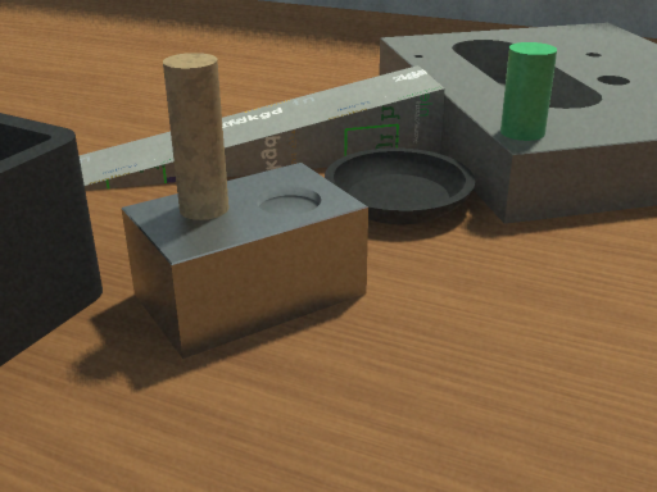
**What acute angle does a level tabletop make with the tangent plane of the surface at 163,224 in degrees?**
0

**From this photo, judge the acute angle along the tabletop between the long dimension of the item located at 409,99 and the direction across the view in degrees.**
13

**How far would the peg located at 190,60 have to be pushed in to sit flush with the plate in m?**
0.06

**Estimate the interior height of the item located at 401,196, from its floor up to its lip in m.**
0.01

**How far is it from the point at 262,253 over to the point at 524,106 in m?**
0.15

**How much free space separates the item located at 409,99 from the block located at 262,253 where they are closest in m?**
0.08

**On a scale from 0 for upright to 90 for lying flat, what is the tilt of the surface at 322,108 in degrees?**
79

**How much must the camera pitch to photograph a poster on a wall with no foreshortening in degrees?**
30

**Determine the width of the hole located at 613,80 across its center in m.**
0.02

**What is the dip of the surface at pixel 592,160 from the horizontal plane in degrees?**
90

